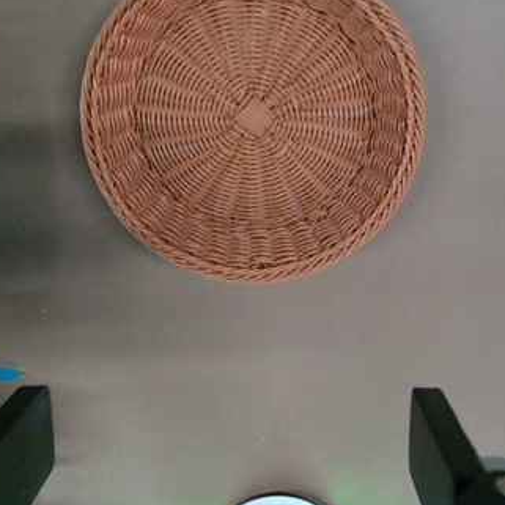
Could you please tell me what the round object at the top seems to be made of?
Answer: Woven wicker or a similar material
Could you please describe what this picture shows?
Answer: A round, brown woven basket sits on a plain grey surface, with dark gripper fingers visible at the lower left and lower right corners and part of a pale, dark-rimmed object at the bottom edge.
Please tell me how far I should go up or down in the end effector's frame to center on the basket near <254, 112>. I need it in millimeters.
Answer: up: 67 millimetres
fingertips to the basket near <254, 112>, forward component along the gripper's axis only (millimeters)?
Answer: approximately 411 millimetres
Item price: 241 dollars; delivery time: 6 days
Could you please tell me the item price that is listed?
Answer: 241 dollars
